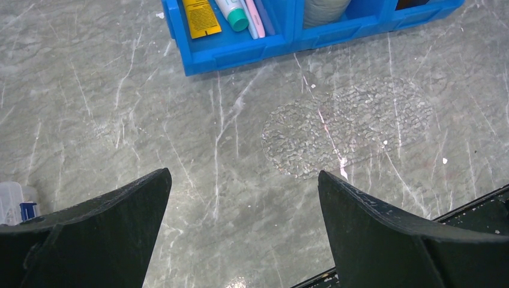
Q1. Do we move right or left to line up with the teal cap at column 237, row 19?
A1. Going by the photo, left.

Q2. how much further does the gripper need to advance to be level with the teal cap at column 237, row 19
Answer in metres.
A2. Around 0.301 m forward.

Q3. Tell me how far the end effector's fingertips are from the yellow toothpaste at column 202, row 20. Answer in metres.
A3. The yellow toothpaste at column 202, row 20 is 0.322 m away.

